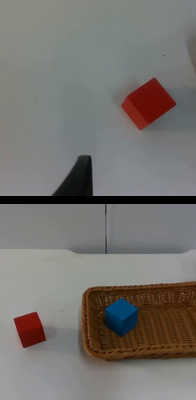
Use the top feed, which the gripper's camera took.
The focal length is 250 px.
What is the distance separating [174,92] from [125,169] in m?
0.14

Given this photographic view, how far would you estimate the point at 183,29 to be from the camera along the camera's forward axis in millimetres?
432

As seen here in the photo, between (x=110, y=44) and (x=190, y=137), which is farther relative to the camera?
(x=110, y=44)

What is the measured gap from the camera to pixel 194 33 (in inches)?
16.96

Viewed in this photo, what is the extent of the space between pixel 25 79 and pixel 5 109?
0.05 meters

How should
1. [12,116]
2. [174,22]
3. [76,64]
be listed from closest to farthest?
1. [12,116]
2. [76,64]
3. [174,22]

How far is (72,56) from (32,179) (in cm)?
19.1

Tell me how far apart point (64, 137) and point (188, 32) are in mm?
273

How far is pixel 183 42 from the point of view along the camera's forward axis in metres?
0.42

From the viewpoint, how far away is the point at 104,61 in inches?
15.77

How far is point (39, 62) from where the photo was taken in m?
0.39

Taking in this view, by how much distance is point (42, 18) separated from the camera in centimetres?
41.6

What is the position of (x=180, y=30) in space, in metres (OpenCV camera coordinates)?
(0.140, -0.116, 0.431)

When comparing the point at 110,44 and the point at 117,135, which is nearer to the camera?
the point at 117,135

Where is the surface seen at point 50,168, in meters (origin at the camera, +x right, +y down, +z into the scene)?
(-0.065, 0.097, 0.341)

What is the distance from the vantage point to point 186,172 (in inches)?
13.97

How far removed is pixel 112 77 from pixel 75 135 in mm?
109

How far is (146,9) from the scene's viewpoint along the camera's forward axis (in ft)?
1.44

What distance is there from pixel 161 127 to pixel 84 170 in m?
0.27

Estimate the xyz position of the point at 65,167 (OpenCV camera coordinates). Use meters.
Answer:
(-0.044, 0.096, 0.343)

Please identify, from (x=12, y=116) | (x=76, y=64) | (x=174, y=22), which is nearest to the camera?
(x=12, y=116)

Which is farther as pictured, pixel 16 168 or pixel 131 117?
pixel 131 117

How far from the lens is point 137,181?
34.5 cm
